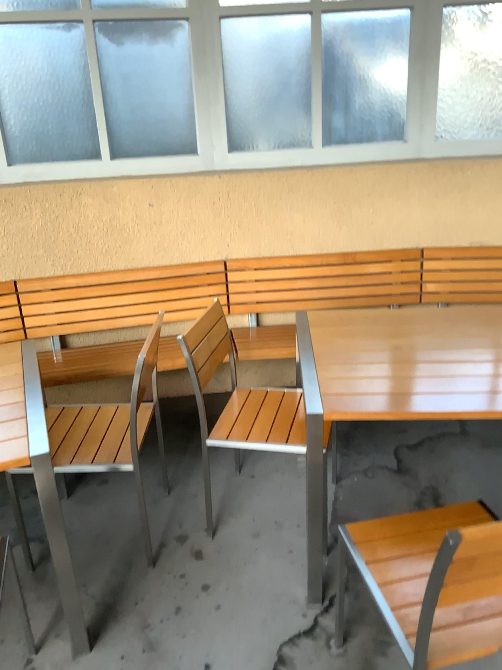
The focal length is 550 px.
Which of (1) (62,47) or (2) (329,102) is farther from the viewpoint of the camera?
(2) (329,102)

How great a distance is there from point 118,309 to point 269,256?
874 millimetres

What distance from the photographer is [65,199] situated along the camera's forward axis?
9.23 ft

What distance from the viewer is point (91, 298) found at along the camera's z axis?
9.56ft

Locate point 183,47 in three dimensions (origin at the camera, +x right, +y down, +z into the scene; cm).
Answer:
(-34, -144, 285)

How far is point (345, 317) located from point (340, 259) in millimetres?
818

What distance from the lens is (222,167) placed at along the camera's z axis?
2945mm

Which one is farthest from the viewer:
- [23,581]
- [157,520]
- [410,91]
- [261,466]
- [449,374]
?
[410,91]

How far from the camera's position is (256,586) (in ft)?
6.36

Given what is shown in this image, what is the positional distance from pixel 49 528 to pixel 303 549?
977 millimetres

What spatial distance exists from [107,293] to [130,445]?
115 centimetres

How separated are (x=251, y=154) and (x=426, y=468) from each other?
186 cm

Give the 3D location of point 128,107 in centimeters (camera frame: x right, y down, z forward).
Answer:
(-64, -115, 290)

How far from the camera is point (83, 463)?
187 centimetres

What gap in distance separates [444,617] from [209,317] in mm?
1375

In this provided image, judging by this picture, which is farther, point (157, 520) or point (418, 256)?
point (418, 256)

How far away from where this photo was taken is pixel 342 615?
1.80 meters

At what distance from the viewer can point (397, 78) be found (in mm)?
2959

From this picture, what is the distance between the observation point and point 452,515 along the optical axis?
5.23 feet

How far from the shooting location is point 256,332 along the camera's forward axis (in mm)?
2811

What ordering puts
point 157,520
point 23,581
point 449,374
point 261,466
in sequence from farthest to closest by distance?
1. point 261,466
2. point 157,520
3. point 23,581
4. point 449,374

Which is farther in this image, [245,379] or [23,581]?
[245,379]

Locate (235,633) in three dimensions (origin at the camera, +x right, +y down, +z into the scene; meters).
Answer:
(-0.05, 0.98, 1.77)
